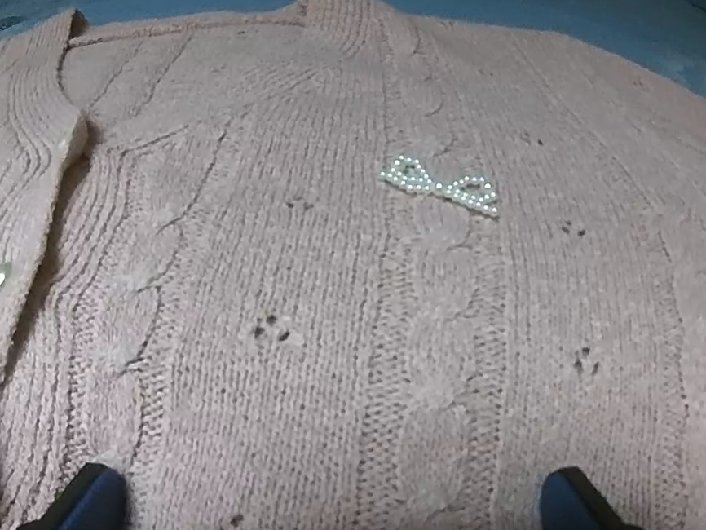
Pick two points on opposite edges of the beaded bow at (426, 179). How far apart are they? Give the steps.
Physical size ≈ 3.7 cm
Endpoints: (384, 166), (498, 201)
Size in pixels = √((498 - 384)² + (201 - 166)²) = 119 px
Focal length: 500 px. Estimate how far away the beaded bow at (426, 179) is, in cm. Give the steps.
Depth = focal length · physical size / size in pixels = 500 · 3.7 / 119 = 15.5 cm
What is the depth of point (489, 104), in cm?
17.4
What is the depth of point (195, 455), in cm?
10.1
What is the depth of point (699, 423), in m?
0.10
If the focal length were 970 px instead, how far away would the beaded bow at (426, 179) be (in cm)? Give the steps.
Depth = focal length · physical size / size in pixels = 970 · 3.7 / 119 = 30.2 cm
